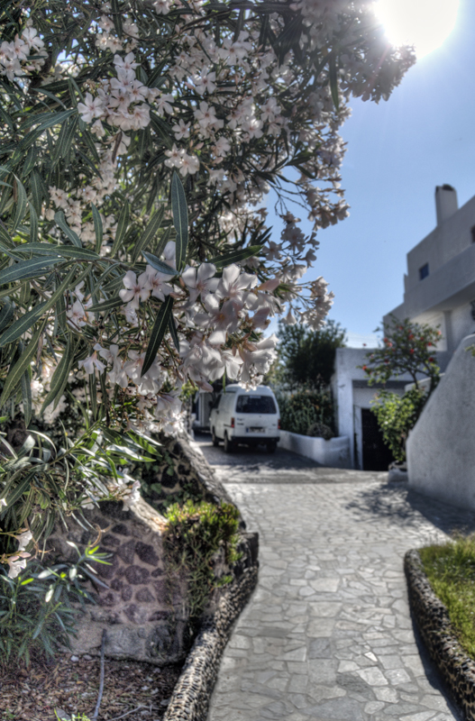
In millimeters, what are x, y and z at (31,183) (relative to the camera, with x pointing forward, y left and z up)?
(1970, 828, 714)

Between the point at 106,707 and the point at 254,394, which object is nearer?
the point at 106,707

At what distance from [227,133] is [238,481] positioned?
27.7ft

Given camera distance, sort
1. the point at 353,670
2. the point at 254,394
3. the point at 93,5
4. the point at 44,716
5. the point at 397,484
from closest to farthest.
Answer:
the point at 93,5 < the point at 44,716 < the point at 353,670 < the point at 397,484 < the point at 254,394

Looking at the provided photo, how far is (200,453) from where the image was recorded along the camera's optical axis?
6.08m

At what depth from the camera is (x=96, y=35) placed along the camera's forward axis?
99.8 inches

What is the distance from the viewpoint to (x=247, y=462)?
44.0 feet

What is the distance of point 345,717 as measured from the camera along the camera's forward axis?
2916 mm

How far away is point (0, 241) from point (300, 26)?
5.46ft

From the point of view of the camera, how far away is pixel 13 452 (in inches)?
91.0

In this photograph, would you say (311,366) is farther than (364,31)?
Yes

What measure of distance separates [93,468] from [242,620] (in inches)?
94.0

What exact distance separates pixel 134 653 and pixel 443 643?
212cm

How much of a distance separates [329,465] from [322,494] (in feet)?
16.1

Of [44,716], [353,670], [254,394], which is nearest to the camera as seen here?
[44,716]

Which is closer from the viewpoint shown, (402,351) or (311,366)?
(402,351)

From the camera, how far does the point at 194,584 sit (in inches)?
138

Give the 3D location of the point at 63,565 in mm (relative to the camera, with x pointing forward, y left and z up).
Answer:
(3076, 1095, -1291)

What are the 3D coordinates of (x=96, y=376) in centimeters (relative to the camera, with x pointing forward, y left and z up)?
(194, 56, -6)

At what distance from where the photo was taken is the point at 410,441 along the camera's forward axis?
988 cm

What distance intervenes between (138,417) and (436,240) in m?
20.6

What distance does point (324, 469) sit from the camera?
499 inches

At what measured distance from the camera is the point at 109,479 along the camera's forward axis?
3498 millimetres
